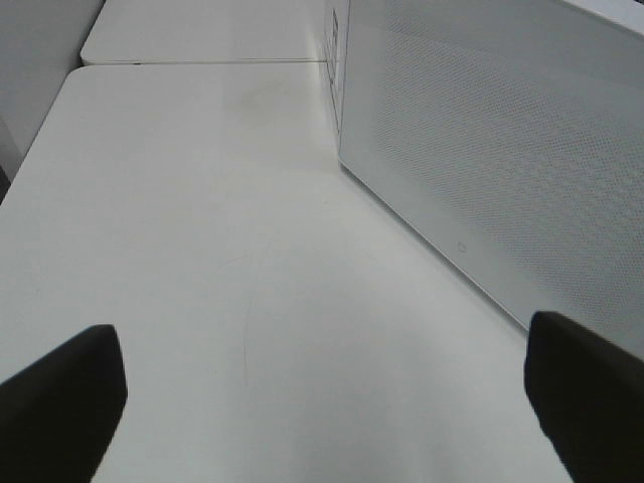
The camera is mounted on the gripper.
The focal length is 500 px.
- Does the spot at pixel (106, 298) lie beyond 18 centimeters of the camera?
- yep
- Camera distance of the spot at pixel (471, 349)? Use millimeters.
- 410 millimeters
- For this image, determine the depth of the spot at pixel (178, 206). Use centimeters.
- 51.4 centimeters
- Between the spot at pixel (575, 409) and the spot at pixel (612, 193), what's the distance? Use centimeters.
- 23.8 centimeters
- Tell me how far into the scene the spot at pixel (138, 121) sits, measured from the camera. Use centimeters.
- 60.8 centimeters
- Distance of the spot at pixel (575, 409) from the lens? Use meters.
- 0.101 meters
